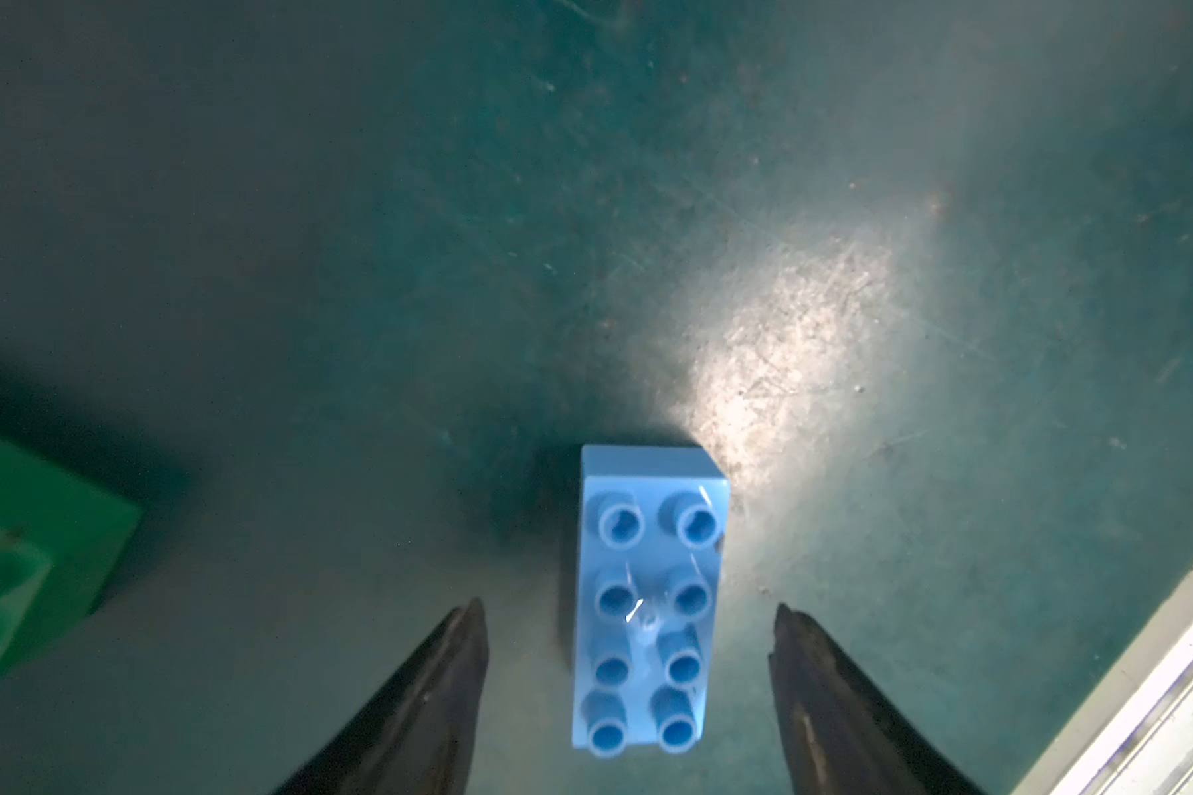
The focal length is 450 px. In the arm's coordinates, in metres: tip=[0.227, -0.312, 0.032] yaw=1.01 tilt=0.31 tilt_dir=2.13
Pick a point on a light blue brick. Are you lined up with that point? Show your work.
Light blue brick: pixel (648, 552)
Spot straight below the gripper: (633, 640)
Gap right in the picture ≈ 0.004 m
Gap up in the picture ≈ 0.018 m
Picture right, in the arm's axes = (cos(yaw), sin(yaw)) = (cos(1.01), sin(1.01)) = (0.532, 0.847)
Picture up, in the arm's axes = (-sin(yaw), cos(yaw)) = (-0.847, 0.532)
Move = gap right · picture right + gap up · picture up = 0.004 · (0.532, 0.847) + 0.018 · (-0.847, 0.532) = (-0.013, 0.013) m
Goal = tip + move = (0.227, -0.312) + (-0.013, 0.013) = (0.214, -0.299) m
Length of the move = √((-0.013)² + 0.013²) = 0.018 m
Lined up (within 0.02 m)? 0.018 < 0.02, so yes
